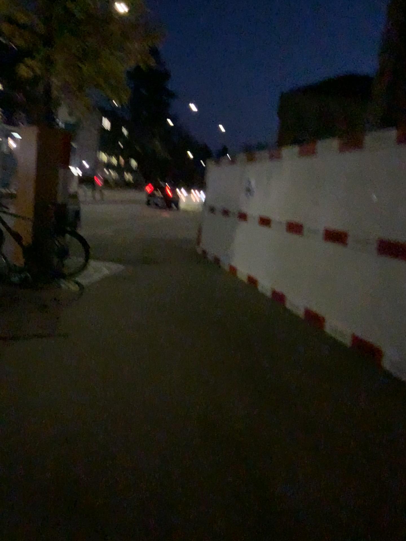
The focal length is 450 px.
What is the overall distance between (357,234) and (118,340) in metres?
2.57

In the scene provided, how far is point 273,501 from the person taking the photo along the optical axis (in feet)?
6.90

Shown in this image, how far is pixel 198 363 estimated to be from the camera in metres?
3.70

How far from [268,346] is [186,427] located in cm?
184

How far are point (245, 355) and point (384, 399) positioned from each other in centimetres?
119

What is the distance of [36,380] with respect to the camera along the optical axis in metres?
3.05

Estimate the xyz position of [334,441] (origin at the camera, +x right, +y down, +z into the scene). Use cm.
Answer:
(79, 106, 269)

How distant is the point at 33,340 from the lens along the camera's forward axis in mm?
3783

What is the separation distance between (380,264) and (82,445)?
3069mm

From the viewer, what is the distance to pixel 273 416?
116 inches

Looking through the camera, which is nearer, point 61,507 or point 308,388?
point 61,507

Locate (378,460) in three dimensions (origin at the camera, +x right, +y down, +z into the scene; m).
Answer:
(0.99, 1.10, 2.53)

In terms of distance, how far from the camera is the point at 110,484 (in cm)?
208

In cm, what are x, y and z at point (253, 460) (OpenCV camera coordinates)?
(28, 105, 241)

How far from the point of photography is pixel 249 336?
15.1 ft

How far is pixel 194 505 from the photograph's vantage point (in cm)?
202

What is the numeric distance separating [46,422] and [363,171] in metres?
3.62

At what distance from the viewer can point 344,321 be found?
184 inches

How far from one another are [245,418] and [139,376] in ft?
2.87
